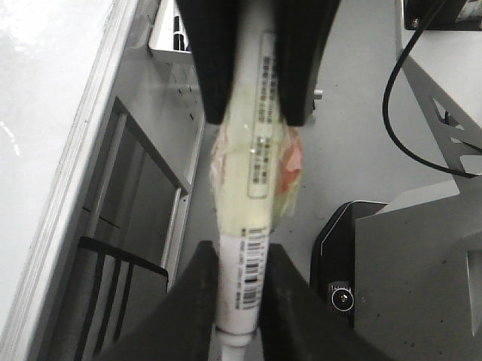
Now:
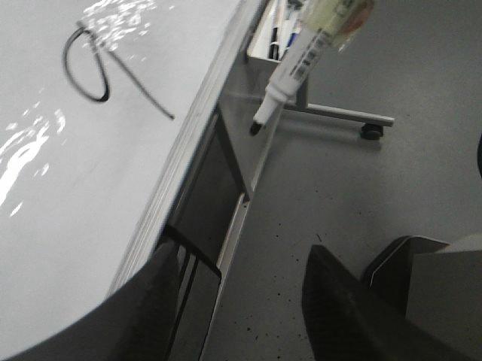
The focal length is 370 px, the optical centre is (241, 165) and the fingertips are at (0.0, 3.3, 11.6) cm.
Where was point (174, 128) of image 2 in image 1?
[59, 140]
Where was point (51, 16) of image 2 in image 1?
out of view
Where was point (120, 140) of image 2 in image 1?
out of view
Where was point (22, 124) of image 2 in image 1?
out of view
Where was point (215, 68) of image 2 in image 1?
[98, 70]
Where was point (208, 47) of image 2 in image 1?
[86, 48]
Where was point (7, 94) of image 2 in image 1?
out of view
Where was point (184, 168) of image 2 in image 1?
[79, 178]
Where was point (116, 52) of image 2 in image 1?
out of view
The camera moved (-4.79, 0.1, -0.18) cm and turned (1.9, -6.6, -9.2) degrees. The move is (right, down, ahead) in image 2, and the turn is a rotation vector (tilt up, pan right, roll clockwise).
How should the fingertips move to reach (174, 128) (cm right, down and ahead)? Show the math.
In image 1: (59, 140)
Lens distortion: small
Without the rotation = (59, 140) rotated by (-1.9, 6.6, 9.2) degrees = (115, 129)
Shift in x = 115 - 174 = -59 px
Pixels from centre = 115 - 241 = -126 px
Depth = (focal length · move right - pixels from centre · move ahead) / shift = (370 · (-4.79) - (-126) · (-0.18)) / (-59) = (-1772.3 - 22.68) / (-59) = -1794.98 / (-59) = 30.4 cm
Right of the camera = (x - centre x) · depth / focal length = (174 - 241) · 30.4 / 370 = -5.5 cm
Down from the camera = (y - centre y) · depth / focal length = (128 - 165) · 30.4 / 370 = -3.0 cm
Offset = (right, down, depth) - fingertips = (-5.5, -3.0, 30.4) - (0.0, 3.3, 11.6) = (-5.5, -6.3, 18.8) cm
Between the fingers? no
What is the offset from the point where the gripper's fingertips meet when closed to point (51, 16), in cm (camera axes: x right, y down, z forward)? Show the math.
In image 1: out of view, so can't triangulate
Depth ≈ 25.4 cm
Right of the camera ≈ -12.9 cm
Down from the camera ≈ -10.1 cm
Offset = (right, down, depth) - fingertips = (-12.9, -10.1, 25.4) - (0.0, 3.3, 11.6) = (-12.9, -13.4, 13.8) cm
Between the fingers? no
